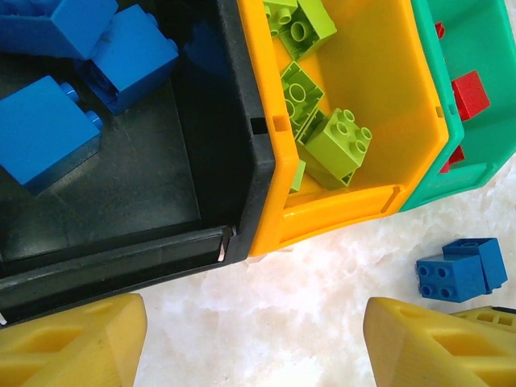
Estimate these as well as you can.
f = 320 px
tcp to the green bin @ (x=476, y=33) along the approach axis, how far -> 22.4 centimeters.
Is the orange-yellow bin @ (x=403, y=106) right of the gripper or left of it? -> Right.
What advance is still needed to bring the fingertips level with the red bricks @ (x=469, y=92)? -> 18.5 centimeters.
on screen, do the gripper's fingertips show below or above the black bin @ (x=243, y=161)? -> Below.
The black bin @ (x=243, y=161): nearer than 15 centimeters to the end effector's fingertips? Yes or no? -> Yes.
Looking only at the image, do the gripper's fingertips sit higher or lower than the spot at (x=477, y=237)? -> Lower.
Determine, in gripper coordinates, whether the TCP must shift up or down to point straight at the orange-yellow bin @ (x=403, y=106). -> Up.
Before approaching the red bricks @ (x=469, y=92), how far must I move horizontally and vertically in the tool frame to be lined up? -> Right: 16.5 centimeters, then up: 3.8 centimeters.
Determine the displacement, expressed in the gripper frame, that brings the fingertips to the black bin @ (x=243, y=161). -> Left: 0.5 centimeters, then up: 2.7 centimeters, then forward: 5.5 centimeters.
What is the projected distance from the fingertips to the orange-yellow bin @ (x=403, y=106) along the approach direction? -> 13.2 centimeters.
